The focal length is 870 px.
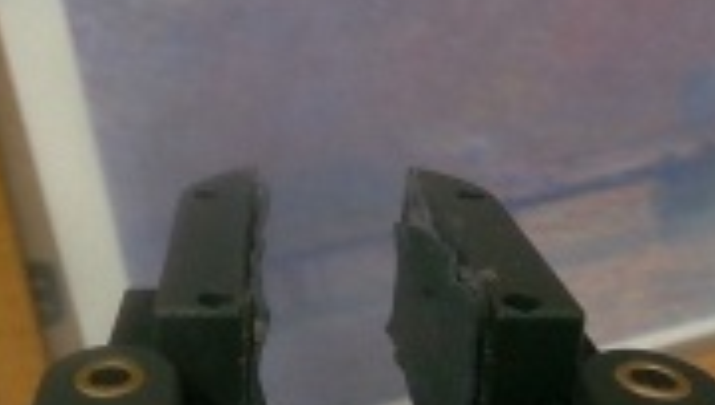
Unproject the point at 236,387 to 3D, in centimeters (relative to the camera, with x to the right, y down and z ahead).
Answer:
(-1.1, 1.7, 7.7)

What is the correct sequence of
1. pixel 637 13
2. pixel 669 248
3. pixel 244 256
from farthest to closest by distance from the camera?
pixel 669 248
pixel 637 13
pixel 244 256

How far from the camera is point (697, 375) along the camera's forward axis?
0.076 metres

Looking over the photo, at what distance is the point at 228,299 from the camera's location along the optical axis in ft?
0.258

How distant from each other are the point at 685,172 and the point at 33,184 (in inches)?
5.27

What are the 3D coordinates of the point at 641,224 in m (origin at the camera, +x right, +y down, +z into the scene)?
(0.060, 0.005, 0.196)

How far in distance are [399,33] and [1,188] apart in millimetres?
75

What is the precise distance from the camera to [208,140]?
155 millimetres

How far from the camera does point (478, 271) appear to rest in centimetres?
8.7

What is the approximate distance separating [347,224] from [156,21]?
0.183ft

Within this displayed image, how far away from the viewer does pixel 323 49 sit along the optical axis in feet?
0.505

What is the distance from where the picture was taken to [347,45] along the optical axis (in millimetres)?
155

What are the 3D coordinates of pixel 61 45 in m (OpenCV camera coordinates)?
(-0.049, -0.026, 0.138)

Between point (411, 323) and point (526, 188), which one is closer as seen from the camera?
point (411, 323)

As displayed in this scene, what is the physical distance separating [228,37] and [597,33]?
7.1cm

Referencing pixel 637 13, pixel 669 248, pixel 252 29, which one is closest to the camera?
pixel 252 29

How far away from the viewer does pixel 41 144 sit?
14.5 centimetres

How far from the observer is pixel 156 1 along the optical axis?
140mm

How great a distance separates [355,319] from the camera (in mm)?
184

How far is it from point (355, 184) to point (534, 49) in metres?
0.042

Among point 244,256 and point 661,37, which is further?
point 661,37

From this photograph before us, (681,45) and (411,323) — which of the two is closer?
(411,323)

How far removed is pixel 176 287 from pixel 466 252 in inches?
1.20
